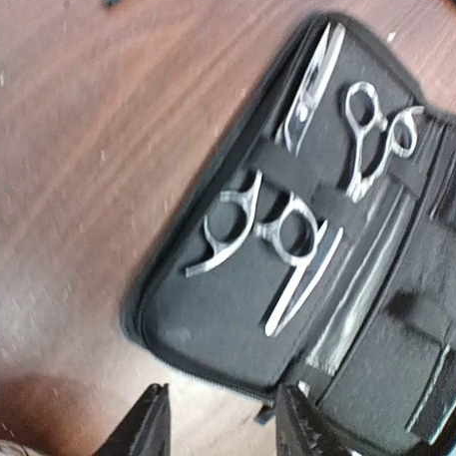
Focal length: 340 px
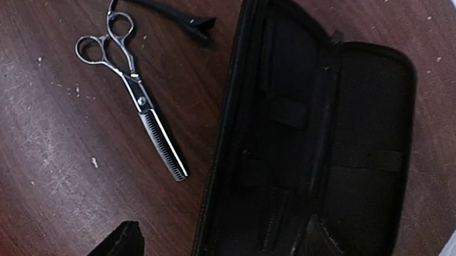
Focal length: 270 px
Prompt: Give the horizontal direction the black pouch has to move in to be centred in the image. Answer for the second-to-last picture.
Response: left

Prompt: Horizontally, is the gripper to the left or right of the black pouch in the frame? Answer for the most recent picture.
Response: left

